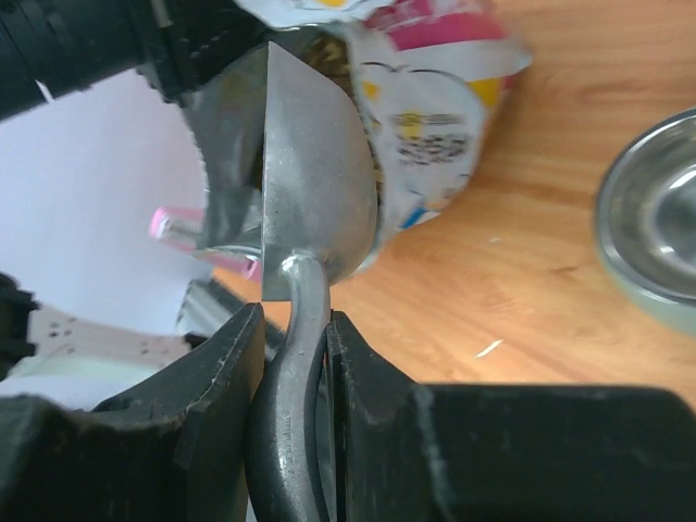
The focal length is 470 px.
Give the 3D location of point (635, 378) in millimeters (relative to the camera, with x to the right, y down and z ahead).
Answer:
(215, 89, 365)

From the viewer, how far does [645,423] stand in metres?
0.034

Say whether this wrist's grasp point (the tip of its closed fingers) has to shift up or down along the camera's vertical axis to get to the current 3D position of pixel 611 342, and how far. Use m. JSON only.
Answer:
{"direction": "down", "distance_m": 0.046}

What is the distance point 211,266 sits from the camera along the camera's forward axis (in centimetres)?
90.1

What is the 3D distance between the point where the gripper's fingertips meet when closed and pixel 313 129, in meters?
0.062

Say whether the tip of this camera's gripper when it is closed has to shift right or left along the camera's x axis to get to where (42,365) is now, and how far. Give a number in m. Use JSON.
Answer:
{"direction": "left", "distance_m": 0.275}

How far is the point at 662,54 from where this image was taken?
39.4 cm

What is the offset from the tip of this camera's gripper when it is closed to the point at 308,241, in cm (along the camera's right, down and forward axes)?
(0.4, -2.3, 0.1)

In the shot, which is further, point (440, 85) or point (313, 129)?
point (440, 85)

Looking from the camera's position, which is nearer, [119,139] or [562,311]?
[562,311]

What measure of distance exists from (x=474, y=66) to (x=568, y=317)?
0.219 metres

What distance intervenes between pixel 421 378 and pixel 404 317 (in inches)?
2.76

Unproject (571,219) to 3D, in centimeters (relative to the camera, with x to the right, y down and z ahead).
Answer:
(19.4, -3.7, 42.0)

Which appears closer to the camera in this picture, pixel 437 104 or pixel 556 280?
pixel 437 104

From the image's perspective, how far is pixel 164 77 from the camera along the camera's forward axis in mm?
254

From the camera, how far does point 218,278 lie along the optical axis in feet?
2.793

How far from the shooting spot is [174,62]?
25.8 centimetres

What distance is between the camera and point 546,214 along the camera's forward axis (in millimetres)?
436

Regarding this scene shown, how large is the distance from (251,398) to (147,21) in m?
0.210

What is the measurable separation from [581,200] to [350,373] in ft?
1.281

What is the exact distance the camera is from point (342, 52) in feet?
0.999

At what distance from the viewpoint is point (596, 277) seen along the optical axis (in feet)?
1.303

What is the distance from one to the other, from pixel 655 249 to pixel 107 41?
0.385 metres

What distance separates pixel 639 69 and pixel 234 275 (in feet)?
2.056

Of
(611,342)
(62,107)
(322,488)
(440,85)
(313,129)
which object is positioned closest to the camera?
(322,488)

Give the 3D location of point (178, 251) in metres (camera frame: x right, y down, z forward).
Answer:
(-0.325, -0.018, 0.872)

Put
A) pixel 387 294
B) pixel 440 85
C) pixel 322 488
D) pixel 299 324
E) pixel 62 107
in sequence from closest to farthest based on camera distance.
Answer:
pixel 322 488, pixel 299 324, pixel 440 85, pixel 387 294, pixel 62 107
